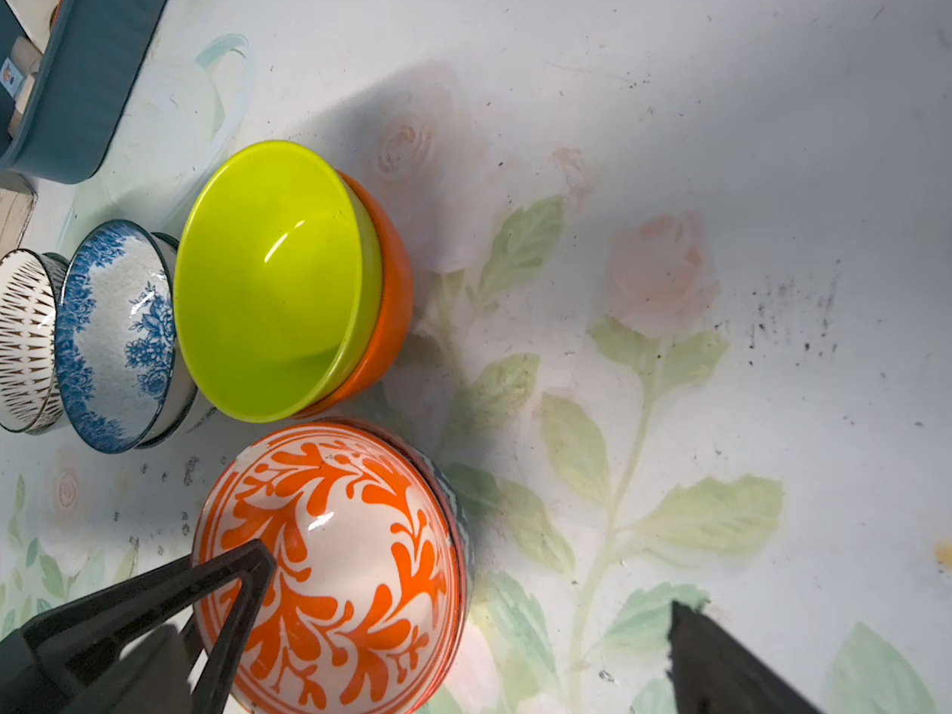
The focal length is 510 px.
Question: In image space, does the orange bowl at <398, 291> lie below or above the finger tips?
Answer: above

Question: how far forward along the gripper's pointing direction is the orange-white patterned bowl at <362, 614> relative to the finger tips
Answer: 8.7 cm

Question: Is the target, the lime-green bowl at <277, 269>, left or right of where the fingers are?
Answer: left

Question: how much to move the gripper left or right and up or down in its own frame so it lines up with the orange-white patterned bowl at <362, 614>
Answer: left by 2.5 cm, down by 10.7 cm

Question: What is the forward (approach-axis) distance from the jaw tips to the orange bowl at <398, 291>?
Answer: 14.7 cm

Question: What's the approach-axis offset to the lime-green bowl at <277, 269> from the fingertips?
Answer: 18.8 cm

